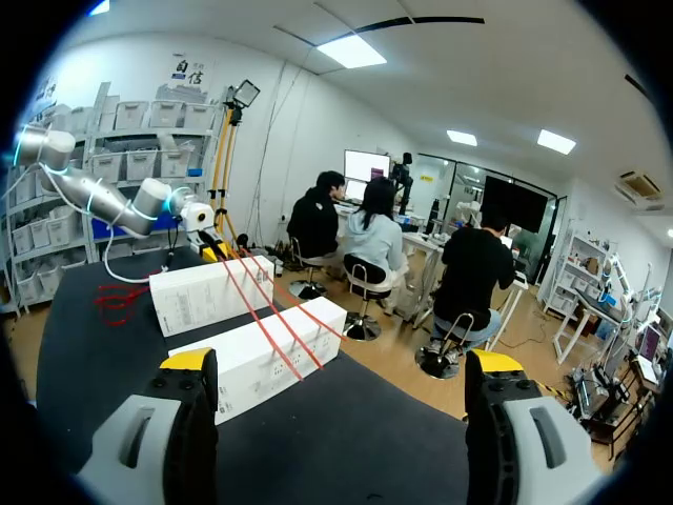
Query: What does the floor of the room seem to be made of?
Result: It seems to be made of wood or a wood-look material.
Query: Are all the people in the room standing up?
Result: No, they are seated.
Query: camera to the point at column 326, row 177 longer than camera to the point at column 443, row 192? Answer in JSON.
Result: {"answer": false}
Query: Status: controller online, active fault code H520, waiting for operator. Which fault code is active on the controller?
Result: H520
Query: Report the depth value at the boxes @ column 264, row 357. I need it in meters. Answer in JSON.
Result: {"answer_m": 0.24}
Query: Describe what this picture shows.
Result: A wide-angle view of a bright lab shows two gripper fingers over a dark table with long white boxes and red strips, a robot arm to the left, shelves of bins, and three people sitting at desks in the background.
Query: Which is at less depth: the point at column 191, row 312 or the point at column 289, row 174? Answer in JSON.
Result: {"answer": "point at column 191, row 312"}
